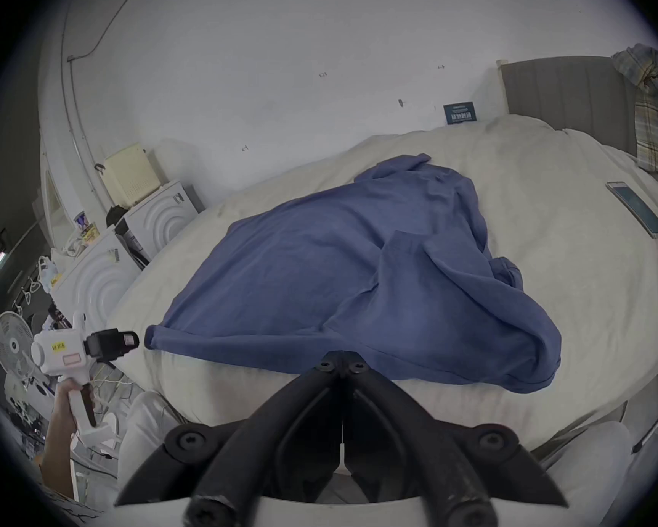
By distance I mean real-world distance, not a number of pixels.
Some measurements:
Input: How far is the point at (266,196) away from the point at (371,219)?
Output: 597 mm.
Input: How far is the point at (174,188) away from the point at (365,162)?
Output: 1414 mm.
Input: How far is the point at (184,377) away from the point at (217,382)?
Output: 93 mm.
